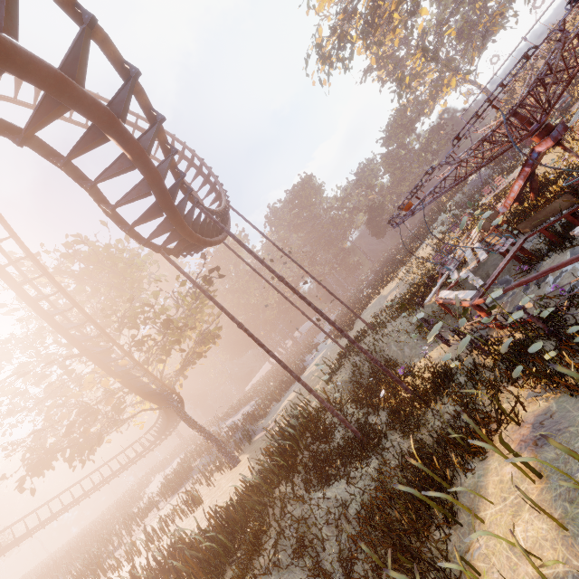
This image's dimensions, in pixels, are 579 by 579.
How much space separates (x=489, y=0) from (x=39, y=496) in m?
118

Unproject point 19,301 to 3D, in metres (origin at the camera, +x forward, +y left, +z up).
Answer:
(17.27, 16.11, -0.73)

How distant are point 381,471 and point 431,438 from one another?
1802mm

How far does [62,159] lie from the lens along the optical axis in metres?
5.22

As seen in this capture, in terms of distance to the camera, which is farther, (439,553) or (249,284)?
(249,284)

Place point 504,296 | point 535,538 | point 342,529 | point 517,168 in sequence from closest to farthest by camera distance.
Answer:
point 535,538 < point 342,529 < point 504,296 < point 517,168

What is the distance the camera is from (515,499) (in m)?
4.26

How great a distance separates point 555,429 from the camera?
14.9 ft

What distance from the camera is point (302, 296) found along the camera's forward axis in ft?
31.4

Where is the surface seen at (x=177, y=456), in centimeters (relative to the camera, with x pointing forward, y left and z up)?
(4469, 1725, -2577)

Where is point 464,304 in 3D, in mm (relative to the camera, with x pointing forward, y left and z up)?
(8664, -5239, -447)

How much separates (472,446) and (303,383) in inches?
197

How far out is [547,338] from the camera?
19.4 feet

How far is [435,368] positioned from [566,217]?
523 cm

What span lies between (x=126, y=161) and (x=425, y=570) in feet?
30.8

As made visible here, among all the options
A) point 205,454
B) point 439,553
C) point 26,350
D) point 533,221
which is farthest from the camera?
point 205,454

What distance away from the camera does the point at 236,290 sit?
63.6m

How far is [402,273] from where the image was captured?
82.7 ft

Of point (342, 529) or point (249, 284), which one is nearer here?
point (342, 529)

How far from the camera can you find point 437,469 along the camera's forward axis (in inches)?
223

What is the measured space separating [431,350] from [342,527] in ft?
21.5

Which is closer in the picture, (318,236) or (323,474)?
(323,474)

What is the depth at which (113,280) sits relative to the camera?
22.3 meters
